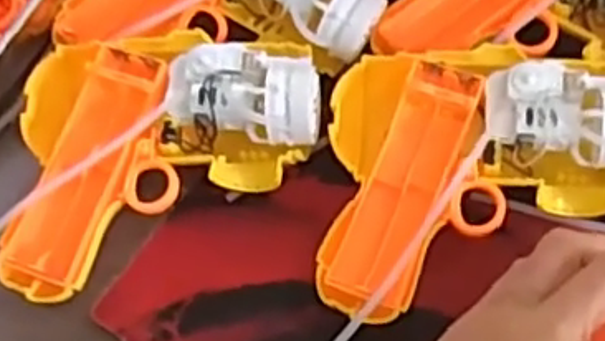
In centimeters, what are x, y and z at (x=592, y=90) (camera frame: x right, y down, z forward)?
(12.5, -3.5, 39.8)

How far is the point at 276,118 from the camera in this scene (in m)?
0.406

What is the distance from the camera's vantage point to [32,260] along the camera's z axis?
0.416 meters

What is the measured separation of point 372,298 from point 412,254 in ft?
0.082

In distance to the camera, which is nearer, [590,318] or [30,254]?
[590,318]

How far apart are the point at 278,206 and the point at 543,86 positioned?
13.0 centimetres

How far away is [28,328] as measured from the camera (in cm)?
41.7

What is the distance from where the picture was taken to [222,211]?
1.425ft

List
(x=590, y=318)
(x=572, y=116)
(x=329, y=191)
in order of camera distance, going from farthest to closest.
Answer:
(x=329, y=191) > (x=572, y=116) > (x=590, y=318)

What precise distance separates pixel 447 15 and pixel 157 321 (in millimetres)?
195

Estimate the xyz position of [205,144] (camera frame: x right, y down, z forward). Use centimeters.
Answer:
(-4.4, -1.2, 42.9)

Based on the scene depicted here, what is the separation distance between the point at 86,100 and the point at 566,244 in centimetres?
22.7

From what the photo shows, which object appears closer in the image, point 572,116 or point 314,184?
point 572,116

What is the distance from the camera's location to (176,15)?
45.2 cm

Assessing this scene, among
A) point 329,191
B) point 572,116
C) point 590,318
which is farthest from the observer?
point 329,191

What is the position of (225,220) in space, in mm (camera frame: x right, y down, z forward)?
(-35, 23, 433)

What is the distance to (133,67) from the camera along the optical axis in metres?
0.440

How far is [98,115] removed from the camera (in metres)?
0.437

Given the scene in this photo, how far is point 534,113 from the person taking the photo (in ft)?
1.289

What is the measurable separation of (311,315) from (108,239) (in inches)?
3.88

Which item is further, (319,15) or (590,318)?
(319,15)

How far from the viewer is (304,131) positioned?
409 mm

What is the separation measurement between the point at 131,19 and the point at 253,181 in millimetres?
111
